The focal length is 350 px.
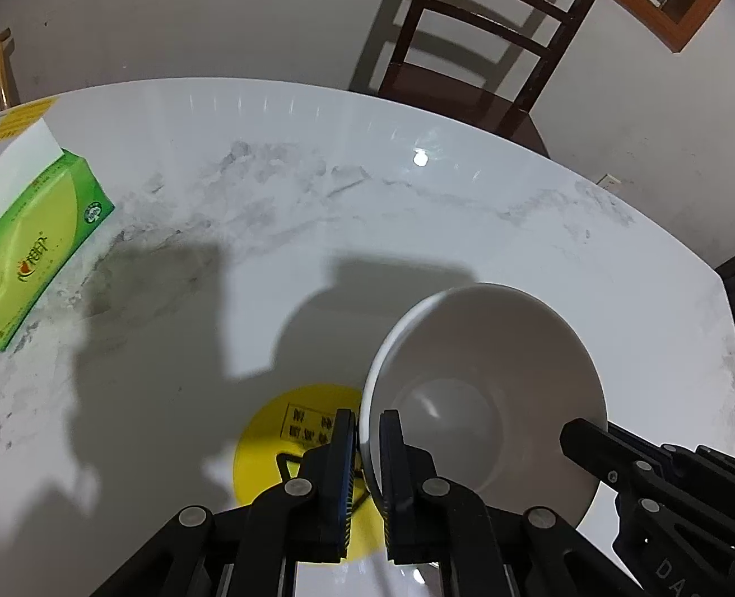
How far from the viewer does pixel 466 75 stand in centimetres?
75.0

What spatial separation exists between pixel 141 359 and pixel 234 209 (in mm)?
113

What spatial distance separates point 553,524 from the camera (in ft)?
0.183

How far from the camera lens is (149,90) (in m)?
0.259

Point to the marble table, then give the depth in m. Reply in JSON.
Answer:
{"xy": [315, 220], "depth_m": 0.223}

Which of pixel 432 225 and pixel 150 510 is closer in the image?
pixel 150 510

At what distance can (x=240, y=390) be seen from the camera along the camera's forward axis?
168mm

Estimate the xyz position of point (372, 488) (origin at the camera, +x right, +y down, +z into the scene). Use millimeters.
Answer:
(2, 59, 97)

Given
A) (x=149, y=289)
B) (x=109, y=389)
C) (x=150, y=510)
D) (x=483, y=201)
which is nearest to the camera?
(x=150, y=510)

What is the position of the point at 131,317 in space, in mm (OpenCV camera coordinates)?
(-140, 8, 170)

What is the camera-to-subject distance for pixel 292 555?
0.058 meters

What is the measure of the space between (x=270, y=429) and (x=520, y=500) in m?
0.130

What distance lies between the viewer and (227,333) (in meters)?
0.180

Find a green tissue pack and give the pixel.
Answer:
[29, 254]

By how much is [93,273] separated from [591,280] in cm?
39.3

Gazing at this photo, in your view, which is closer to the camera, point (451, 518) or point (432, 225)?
point (451, 518)

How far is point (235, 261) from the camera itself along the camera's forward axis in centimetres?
19.9

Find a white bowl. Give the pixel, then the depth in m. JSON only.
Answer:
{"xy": [489, 400], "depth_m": 0.166}

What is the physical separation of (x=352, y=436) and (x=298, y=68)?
0.941 meters

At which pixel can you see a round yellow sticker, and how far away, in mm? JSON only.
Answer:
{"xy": [293, 444], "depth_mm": 162}

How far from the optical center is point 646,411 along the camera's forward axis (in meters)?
0.223
